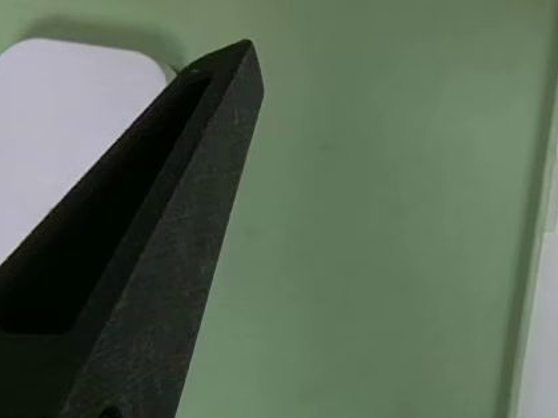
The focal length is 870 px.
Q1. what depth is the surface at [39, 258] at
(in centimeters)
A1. 8.5cm

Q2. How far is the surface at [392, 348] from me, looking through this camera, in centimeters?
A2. 30.7cm

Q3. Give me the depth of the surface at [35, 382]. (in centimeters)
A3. 7.2cm

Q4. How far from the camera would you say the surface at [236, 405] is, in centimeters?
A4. 32.6cm

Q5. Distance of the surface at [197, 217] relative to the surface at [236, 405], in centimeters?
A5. 23.8cm

